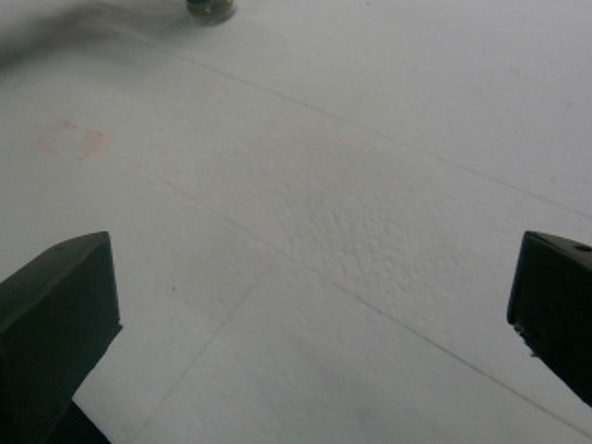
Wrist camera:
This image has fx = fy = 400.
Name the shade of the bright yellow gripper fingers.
They're not yellow; they're dark, nearly black.

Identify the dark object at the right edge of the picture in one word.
Gripper

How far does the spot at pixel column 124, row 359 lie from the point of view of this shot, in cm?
18.0

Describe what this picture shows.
A pale, lightly textured surface with faint lines and a reddish smudge lies between two dark gripper fingers, with the bottom of some object just visible at the top edge.

